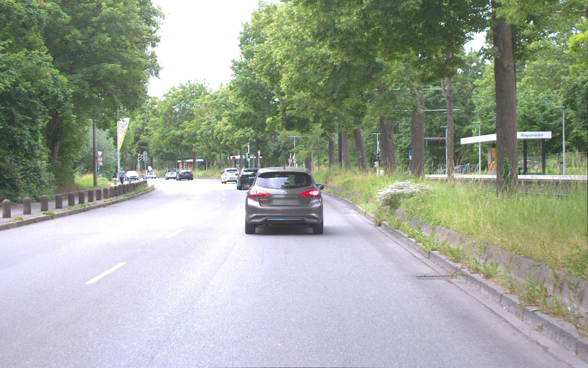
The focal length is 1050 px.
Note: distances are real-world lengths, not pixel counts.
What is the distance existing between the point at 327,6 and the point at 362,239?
5.13 m

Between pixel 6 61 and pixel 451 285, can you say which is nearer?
pixel 451 285

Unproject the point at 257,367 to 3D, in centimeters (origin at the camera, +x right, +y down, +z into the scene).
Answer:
(-26, 144, 810)

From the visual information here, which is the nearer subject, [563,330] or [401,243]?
[563,330]

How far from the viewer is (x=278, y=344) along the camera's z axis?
916 centimetres

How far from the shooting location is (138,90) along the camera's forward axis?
56730 millimetres

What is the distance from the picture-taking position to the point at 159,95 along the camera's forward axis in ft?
218

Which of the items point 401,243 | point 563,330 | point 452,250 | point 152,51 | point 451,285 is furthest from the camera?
point 152,51

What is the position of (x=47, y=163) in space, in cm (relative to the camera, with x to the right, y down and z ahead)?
(-1106, -74, 4736)

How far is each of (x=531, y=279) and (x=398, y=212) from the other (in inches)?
683

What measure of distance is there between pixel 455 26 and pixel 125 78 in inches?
1282

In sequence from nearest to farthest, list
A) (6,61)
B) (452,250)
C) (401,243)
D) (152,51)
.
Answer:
(452,250), (401,243), (6,61), (152,51)

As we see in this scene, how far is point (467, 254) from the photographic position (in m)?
15.5

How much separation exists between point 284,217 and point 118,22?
33029 mm

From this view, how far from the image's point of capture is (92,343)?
9.21 metres

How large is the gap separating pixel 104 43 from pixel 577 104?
108 feet

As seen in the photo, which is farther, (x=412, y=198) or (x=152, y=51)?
(x=152, y=51)

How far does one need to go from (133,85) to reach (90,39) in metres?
4.67

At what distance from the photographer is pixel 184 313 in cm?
1122

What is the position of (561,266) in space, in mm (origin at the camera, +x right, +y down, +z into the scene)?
(2815, 894, 10977)

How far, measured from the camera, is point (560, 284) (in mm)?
10990

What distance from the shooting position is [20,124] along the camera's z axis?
39110mm

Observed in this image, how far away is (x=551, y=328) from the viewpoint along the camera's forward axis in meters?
9.56
